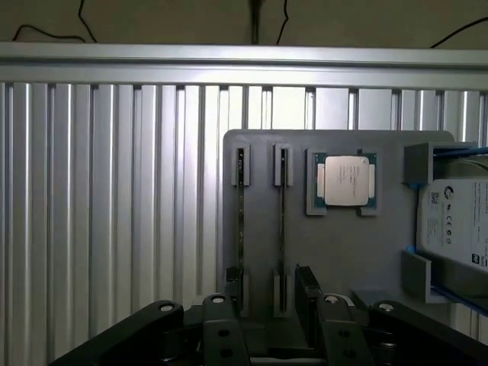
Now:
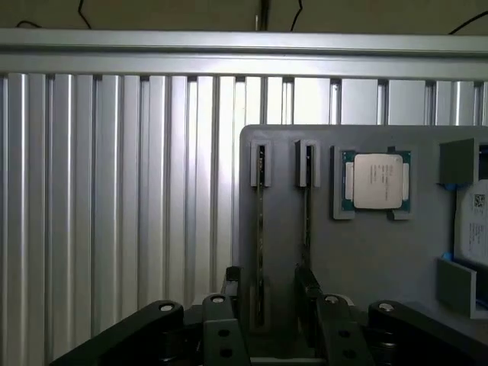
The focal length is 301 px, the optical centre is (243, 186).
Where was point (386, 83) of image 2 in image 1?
[357, 91]
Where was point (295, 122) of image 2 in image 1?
[273, 127]
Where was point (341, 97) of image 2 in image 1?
[315, 104]
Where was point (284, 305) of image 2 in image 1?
[263, 293]
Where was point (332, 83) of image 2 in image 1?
[307, 91]
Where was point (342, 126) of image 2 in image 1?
[315, 130]
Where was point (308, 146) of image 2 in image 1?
[282, 149]
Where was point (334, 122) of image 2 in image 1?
[309, 127]
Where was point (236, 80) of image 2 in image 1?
[220, 89]
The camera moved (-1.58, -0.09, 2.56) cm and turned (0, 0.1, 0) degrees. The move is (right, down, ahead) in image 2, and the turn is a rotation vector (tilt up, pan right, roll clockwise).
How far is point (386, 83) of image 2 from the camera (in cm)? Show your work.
Same point in image 1: (357, 91)
Lens distortion: small
With the camera's turn undone = (357, 91) rotated by (0, -0.1, 0) degrees = (356, 91)
Parallax in x = 356 - 386 = -30 px
Pixels from centre = 356 - 243 = 113 px
Depth = (focal length * move right - pixels from centre * move ahead) / parallax = (301 * (-1.58) - 113 * 2.56) / (-30) = (-475.58 - 289.28) / (-30) = -764.86 / (-30) = 25.5 cm
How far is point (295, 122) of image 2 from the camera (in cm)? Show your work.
Same point in image 1: (273, 127)
Lens distortion: small
With the camera's turn undone = (273, 127) rotated by (0, -0.1, 0) degrees = (272, 127)
Parallax in x = 272 - 295 = -23 px
Pixels from centre = 272 - 243 = 29 px
Depth = (focal length * move right - pixels from centre * move ahead) / parallax = (301 * (-1.58) - 29 * 2.56) / (-23) = (-475.58 - 74.24) / (-23) = -549.82 / (-23) = 23.9 cm
